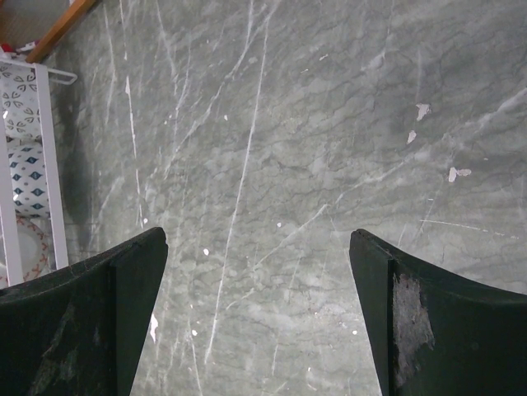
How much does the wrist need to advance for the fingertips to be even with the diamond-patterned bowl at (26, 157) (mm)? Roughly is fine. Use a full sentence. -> Counting only the direction the gripper points, the diamond-patterned bowl at (26, 157) is ahead of the jaw tips by 237 mm.
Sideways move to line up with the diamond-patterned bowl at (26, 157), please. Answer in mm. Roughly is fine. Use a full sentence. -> The sideways correction needed to align the end effector with the diamond-patterned bowl at (26, 157) is 331 mm to the left.
